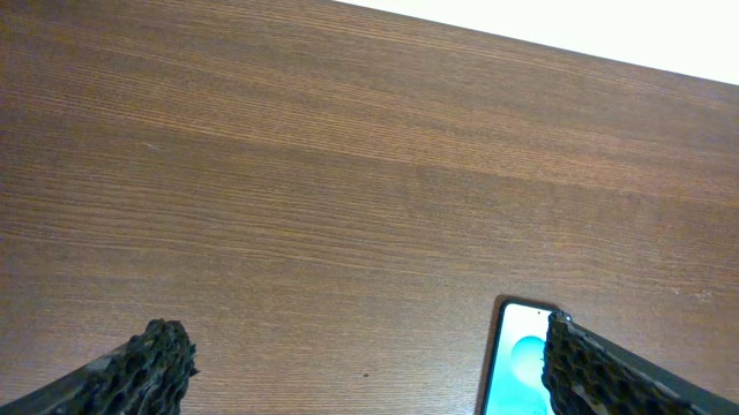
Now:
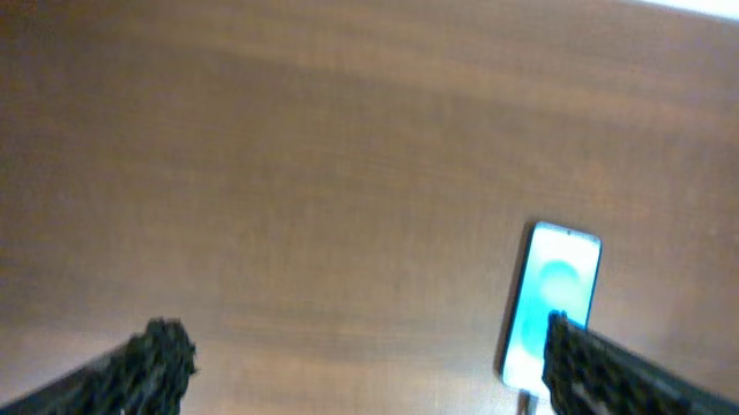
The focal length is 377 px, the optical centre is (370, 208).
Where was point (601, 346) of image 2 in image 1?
on the gripper
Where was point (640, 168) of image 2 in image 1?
[607, 234]
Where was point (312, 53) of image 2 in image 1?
[265, 127]
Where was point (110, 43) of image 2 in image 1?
[28, 123]
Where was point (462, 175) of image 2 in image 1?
[430, 253]
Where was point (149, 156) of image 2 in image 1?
[82, 252]
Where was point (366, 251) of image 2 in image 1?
[331, 342]
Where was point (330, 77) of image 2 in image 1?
[287, 154]
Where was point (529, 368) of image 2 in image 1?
out of view
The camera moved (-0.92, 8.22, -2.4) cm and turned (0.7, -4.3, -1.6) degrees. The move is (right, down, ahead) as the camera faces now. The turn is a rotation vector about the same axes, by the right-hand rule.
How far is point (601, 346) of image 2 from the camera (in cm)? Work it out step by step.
In image 1: it moves with the camera, so can't triangulate
Depth ~ 7.6 cm
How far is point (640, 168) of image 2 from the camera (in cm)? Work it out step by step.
In image 1: (607, 234)
Lens distortion: small
With the camera's turn undone = (607, 234) rotated by (-0.7, 4.3, 1.6) degrees = (648, 247)
Parallax in y = 247 - 168 = 79 px
Pixels from centre = 247 - 208 = 39 px
Depth = (focal length * move down - pixels from centre * move ahead) / parallax = (377 * 8.22 - 39 * (-2.4)) / 79 = (3098.94 - (-93.6)) / 79 = 3192.54 / 79 = 40.4 cm
